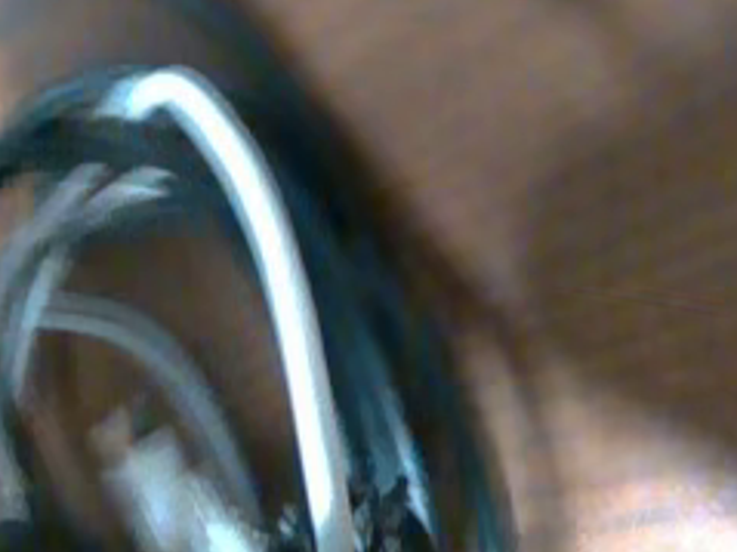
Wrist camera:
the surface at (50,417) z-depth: 8.0 in
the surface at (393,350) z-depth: 5.3 in
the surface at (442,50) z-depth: 4.9 in
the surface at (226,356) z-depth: 6.4 in
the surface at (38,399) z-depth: 8.0 in
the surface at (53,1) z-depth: 7.1 in
